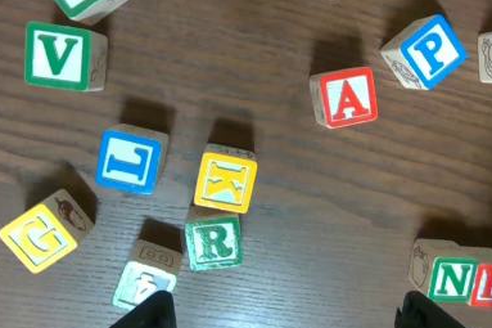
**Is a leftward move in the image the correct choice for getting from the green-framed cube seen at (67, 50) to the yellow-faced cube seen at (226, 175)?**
No

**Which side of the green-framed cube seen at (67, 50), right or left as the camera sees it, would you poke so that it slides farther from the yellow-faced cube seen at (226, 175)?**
Right

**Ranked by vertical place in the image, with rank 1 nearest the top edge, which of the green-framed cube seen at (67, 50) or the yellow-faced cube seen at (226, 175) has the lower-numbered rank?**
The green-framed cube

